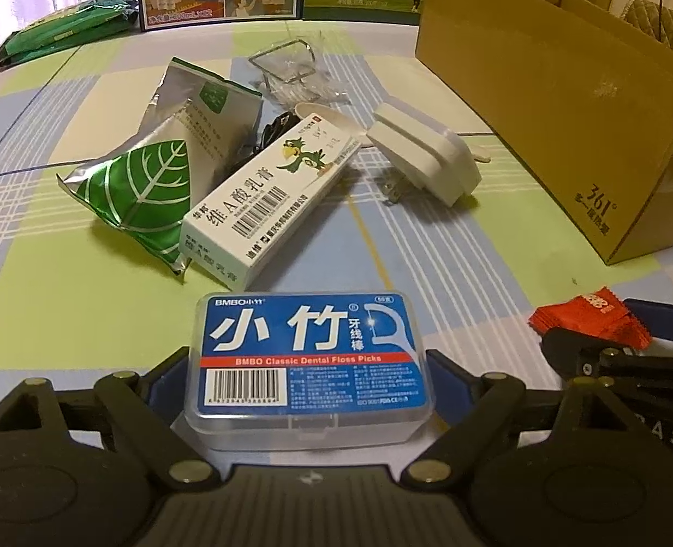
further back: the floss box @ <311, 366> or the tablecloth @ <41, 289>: the tablecloth
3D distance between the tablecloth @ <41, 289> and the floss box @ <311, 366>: 16 cm
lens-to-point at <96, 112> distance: 29 cm
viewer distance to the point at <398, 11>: 51 cm
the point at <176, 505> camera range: 5 cm
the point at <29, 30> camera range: 35 cm
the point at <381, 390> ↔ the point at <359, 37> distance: 48 cm
